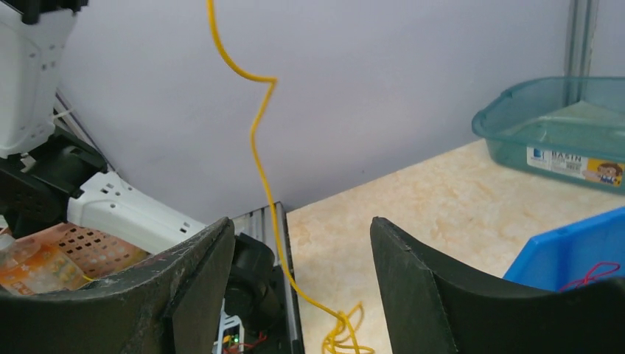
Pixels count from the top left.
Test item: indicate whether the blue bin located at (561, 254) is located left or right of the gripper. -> Right, I think.
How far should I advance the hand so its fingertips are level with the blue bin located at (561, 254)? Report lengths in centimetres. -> Roughly 7.8 cm ahead of the tips.
